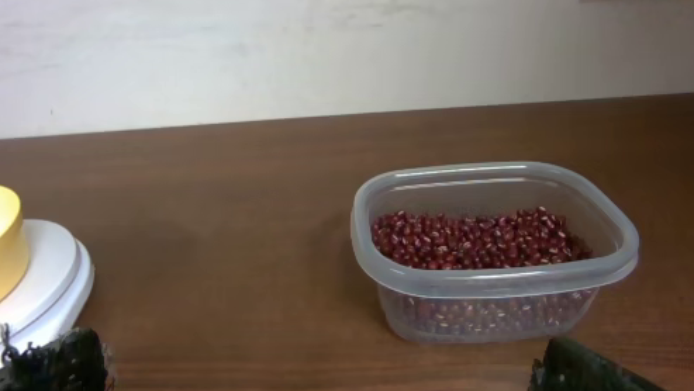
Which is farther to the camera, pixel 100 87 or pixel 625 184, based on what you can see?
pixel 100 87

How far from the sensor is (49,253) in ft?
1.06

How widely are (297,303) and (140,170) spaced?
11.33 inches

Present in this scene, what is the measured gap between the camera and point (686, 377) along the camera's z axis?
27.0 centimetres

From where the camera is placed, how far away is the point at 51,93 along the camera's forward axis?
0.57 meters

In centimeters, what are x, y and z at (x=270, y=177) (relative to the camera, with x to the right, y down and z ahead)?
(-8.1, -1.9, 48.0)

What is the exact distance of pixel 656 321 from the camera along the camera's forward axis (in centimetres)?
30.5

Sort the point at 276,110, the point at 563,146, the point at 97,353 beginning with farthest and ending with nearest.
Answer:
1. the point at 276,110
2. the point at 563,146
3. the point at 97,353

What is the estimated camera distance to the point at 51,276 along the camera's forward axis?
30.7 cm

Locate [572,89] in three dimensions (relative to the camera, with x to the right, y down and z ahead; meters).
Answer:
(0.298, -0.141, 0.617)

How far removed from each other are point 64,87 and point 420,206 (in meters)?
0.50

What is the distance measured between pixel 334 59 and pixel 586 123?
316 mm

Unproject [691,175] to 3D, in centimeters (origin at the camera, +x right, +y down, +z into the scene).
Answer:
(33.2, -2.0, 45.2)

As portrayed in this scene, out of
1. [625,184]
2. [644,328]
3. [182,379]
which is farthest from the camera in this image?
[625,184]

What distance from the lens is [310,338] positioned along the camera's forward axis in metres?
0.30

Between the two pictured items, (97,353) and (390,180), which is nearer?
(97,353)

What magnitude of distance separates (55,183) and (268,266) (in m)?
0.30

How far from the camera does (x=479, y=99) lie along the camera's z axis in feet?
2.02

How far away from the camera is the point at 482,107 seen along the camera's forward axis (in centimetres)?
61.2

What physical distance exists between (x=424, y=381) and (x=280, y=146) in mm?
340

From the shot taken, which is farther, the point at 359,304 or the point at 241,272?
the point at 241,272

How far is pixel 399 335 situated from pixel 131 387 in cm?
16.8

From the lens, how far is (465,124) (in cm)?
57.2
